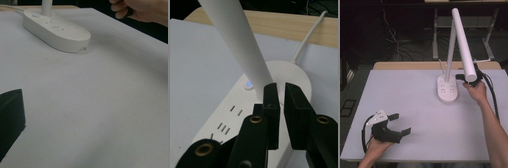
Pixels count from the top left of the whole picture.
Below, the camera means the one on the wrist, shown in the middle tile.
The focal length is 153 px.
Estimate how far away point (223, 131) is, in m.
0.17
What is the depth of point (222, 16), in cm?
9.2
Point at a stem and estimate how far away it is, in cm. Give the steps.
Location: (237, 42)
Edges: (229, 49), (253, 34)
Apparent size = sqrt((253 - 229)**2 + (49 - 34)**2) = 28 px
Real size ~ 2.1 cm
Distance = focal length * real size / apparent size = 153 * 2.1 / 28 = 11.5 cm
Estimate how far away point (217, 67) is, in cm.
27.6
